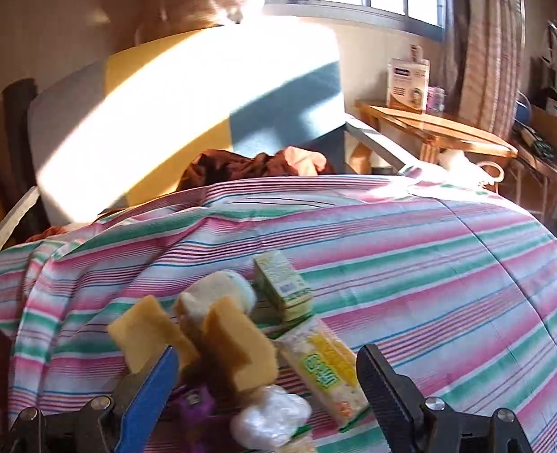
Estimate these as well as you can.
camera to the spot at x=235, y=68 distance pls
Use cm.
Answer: About 74.3 cm.
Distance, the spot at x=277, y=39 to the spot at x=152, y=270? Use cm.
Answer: About 79.4 cm.
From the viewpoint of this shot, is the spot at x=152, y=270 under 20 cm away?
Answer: No.
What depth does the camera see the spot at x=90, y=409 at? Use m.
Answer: About 0.054 m.
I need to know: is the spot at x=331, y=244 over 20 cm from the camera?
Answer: Yes.
